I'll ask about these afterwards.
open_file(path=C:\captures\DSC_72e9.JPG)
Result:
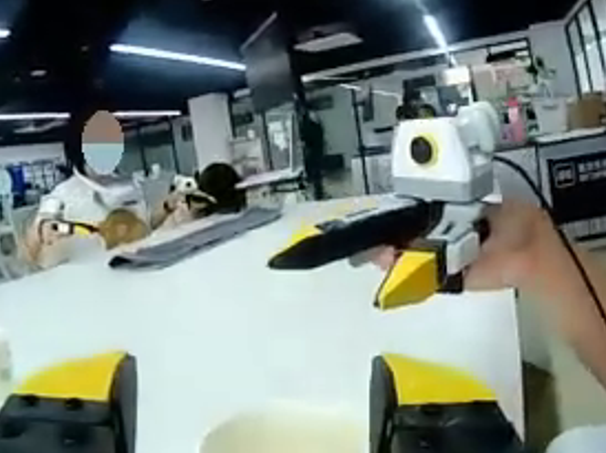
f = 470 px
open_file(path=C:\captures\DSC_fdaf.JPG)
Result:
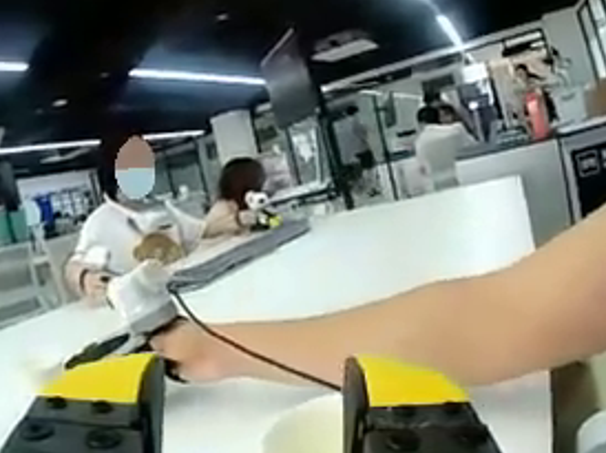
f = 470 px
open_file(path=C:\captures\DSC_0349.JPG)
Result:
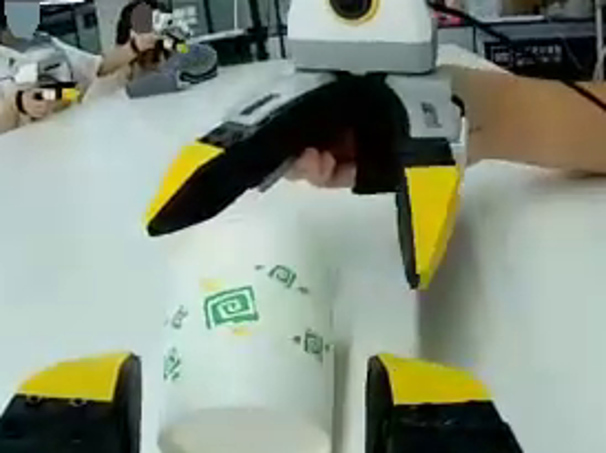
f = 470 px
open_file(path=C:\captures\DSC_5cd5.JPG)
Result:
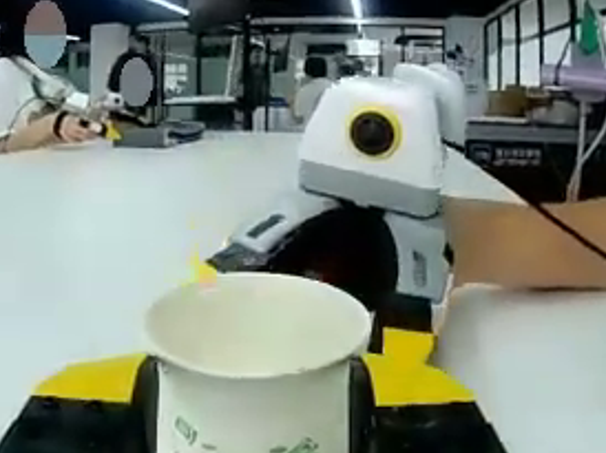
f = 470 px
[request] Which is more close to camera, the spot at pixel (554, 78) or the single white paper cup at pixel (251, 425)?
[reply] single white paper cup at pixel (251, 425)
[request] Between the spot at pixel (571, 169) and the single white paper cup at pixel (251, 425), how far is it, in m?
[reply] 3.27
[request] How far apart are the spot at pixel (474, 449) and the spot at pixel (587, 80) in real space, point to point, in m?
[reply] 2.89
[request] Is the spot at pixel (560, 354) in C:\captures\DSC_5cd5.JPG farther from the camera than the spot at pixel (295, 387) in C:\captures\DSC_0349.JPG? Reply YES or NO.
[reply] YES.
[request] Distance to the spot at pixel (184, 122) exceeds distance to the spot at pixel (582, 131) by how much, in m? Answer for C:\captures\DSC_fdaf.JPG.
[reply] 3.13
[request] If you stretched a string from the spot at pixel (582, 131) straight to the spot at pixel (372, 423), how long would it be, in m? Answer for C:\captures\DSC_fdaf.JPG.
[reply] 3.06
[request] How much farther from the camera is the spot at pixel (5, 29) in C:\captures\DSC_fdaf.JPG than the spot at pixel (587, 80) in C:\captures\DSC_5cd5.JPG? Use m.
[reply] 0.91
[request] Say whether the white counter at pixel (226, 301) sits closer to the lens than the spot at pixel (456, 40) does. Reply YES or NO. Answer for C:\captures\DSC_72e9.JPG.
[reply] YES.
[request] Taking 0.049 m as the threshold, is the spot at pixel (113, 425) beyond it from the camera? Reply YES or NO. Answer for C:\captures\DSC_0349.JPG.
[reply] YES.
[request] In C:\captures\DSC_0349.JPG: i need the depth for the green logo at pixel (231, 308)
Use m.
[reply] 0.14
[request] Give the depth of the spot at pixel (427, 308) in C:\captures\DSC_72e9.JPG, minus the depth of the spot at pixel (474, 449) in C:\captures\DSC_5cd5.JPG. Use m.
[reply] 0.53
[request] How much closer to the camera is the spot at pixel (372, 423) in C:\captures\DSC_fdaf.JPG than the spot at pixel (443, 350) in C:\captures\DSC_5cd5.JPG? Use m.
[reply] 0.19
